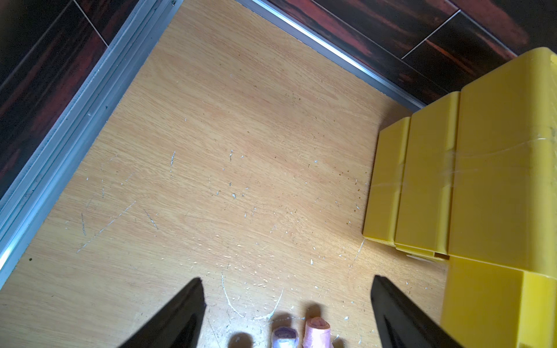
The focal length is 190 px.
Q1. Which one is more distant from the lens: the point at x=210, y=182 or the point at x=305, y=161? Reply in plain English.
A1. The point at x=305, y=161 is the more distant one.

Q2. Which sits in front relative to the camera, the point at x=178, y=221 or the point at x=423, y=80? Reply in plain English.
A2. It looks like the point at x=178, y=221 is nearer.

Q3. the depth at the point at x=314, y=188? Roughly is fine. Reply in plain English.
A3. Estimated at 35 cm.

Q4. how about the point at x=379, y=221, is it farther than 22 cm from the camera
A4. Yes.

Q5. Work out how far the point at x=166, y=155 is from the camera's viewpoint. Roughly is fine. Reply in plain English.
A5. Approximately 29 cm.

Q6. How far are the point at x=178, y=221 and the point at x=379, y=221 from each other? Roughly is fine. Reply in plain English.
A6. Just about 31 cm.

